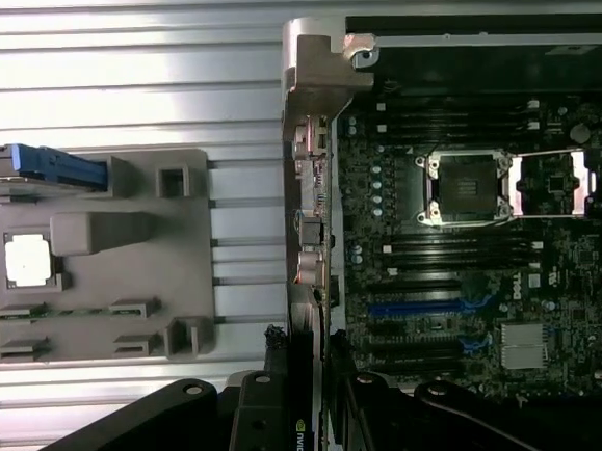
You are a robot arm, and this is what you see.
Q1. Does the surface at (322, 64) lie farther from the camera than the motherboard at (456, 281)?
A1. no

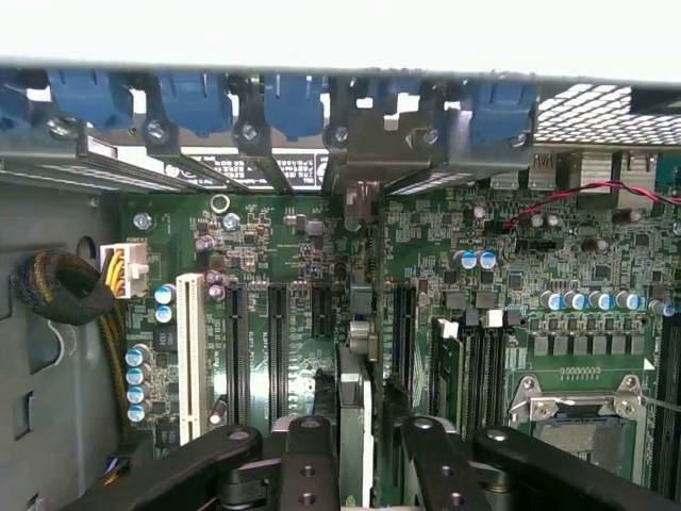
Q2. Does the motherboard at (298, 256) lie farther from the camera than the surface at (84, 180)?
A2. yes

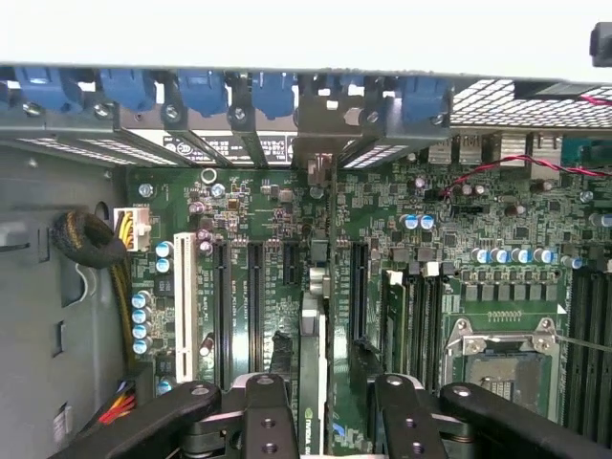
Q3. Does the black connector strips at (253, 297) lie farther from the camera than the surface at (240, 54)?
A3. yes

